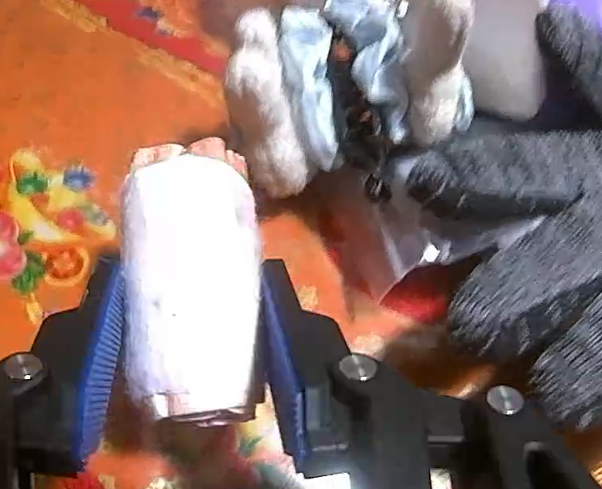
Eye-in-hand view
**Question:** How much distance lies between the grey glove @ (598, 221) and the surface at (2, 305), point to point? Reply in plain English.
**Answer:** The direct distance between the grey glove @ (598, 221) and the surface at (2, 305) works out to 202 mm.

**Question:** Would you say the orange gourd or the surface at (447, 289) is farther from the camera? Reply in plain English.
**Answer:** The camera can't see the orange gourd from here.

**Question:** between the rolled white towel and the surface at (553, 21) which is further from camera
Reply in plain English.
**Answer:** Checking the rolled white towel against the surface at (553, 21), the farther from the camera turns out to be the surface at (553, 21).

